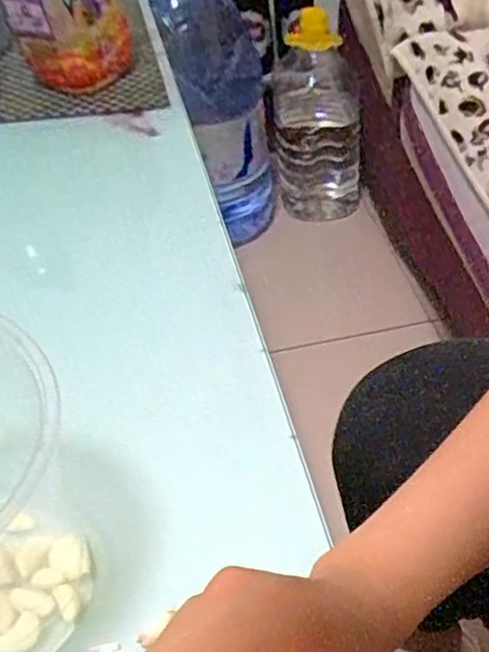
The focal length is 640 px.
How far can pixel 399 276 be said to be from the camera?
165.9 cm

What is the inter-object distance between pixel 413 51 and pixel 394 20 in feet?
0.186

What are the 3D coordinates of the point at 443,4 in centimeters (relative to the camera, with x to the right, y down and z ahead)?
(29.8, -43.3, 102.2)

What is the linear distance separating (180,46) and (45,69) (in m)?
0.478

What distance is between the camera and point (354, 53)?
1.289 m

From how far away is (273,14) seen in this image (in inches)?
55.52

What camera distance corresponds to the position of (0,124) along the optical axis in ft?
2.346

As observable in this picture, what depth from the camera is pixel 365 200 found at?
1488mm

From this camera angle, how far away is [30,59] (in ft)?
2.456

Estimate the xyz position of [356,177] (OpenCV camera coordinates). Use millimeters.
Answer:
(247, -280, 1420)

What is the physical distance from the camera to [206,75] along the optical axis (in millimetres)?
1265

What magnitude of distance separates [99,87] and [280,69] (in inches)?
26.72

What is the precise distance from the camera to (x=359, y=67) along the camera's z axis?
1314 mm

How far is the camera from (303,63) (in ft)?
4.318

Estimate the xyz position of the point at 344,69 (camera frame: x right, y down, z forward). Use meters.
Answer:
(0.201, -0.430, 1.300)

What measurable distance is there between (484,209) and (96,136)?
42.2 cm
